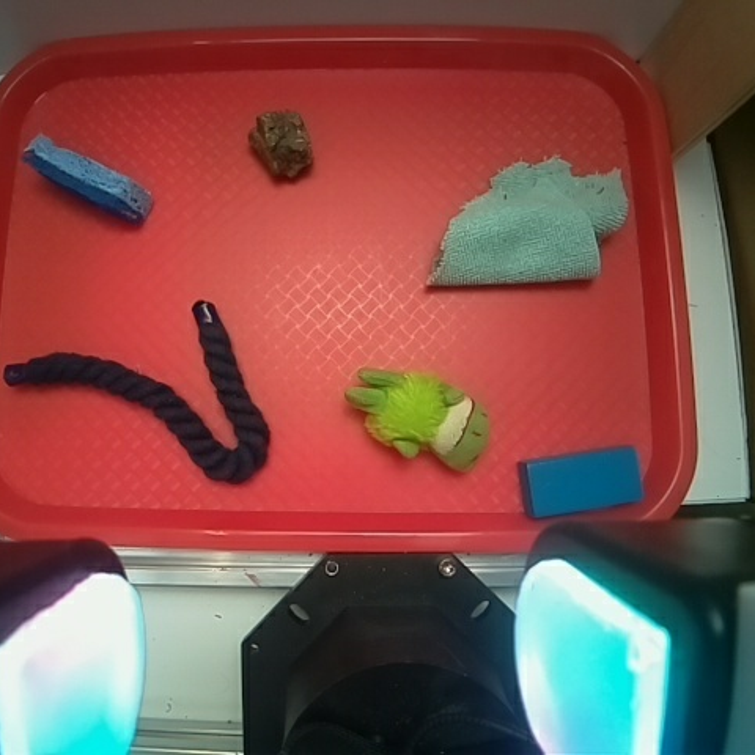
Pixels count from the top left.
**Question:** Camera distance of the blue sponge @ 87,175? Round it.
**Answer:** It's roughly 0.30m from the lens.

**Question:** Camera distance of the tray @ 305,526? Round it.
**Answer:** It's roughly 0.29m from the lens.

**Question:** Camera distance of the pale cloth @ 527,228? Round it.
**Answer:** It's roughly 0.30m from the lens.

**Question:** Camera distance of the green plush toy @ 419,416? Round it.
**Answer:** It's roughly 0.29m from the lens.

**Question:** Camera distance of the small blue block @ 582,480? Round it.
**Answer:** It's roughly 0.29m from the lens.

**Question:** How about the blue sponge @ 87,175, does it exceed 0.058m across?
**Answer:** no

